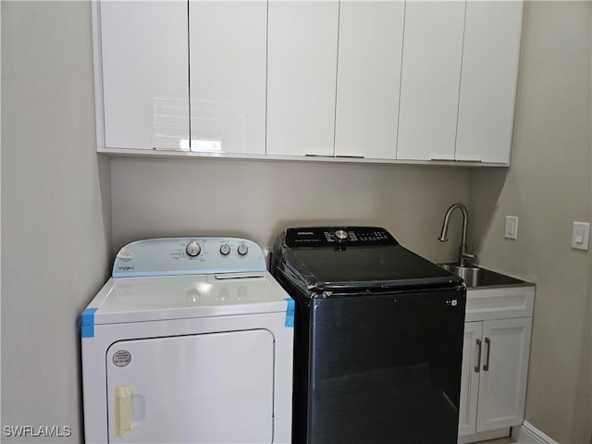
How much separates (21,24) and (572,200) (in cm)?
217

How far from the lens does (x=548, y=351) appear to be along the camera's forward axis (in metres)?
1.95

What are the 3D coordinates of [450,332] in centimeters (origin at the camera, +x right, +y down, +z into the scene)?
(62, 44, 152)

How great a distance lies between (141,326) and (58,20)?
3.10 ft

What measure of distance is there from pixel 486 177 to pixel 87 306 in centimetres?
220

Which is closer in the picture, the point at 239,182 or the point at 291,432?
the point at 291,432

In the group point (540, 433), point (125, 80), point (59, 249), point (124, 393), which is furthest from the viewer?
point (540, 433)

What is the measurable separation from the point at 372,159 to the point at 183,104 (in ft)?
2.99

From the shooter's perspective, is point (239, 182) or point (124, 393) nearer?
point (124, 393)

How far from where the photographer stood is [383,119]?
1871 millimetres

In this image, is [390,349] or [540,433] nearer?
[390,349]

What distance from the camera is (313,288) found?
139cm

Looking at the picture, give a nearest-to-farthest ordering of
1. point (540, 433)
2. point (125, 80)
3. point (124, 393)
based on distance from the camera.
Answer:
point (124, 393) → point (125, 80) → point (540, 433)

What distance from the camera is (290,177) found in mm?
2125

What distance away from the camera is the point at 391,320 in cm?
143

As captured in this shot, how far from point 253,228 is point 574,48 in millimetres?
1784

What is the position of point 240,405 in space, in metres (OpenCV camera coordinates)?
(-0.20, 0.66, 1.38)

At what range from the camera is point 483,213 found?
92.6 inches

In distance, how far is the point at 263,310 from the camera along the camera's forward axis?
1387mm

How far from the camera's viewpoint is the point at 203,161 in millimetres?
1968

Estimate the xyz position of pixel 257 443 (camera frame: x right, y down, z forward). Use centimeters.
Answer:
(-14, 82, 142)

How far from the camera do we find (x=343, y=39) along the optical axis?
1762 millimetres

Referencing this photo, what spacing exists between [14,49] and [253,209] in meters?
1.36
